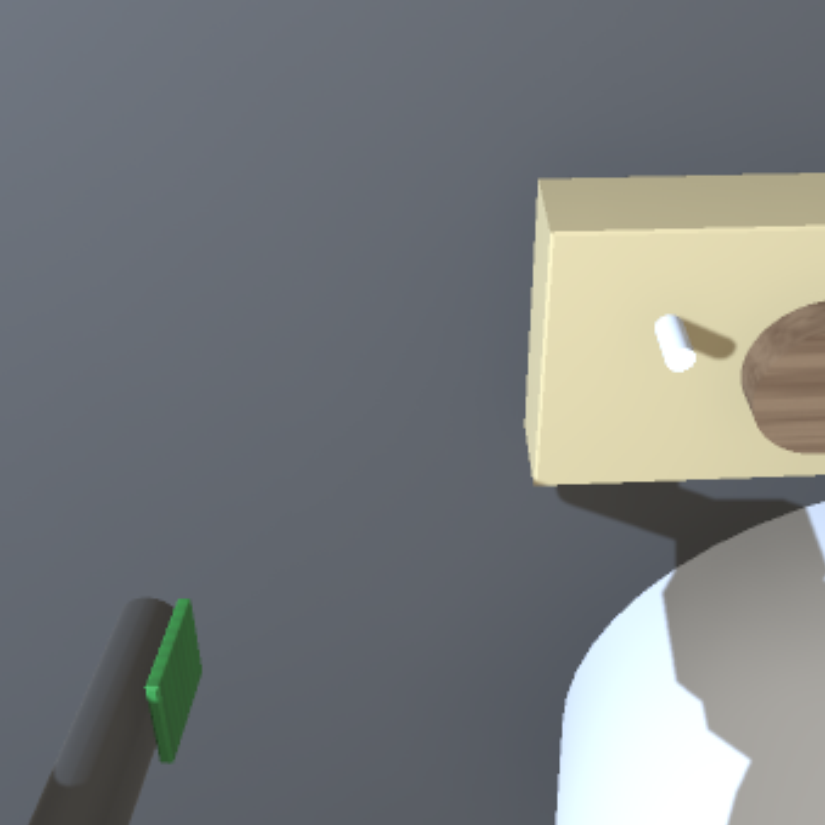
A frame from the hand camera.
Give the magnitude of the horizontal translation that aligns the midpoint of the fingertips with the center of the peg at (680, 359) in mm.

25 mm.

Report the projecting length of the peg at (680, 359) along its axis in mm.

8 mm.

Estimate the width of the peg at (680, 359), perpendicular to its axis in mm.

4 mm.

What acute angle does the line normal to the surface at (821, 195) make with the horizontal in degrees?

0 deg.

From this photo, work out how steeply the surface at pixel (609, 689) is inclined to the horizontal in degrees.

79 deg.

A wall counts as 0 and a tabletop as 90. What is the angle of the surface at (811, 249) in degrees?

90 deg.

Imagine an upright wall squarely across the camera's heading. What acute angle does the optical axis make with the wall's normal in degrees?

48 deg.

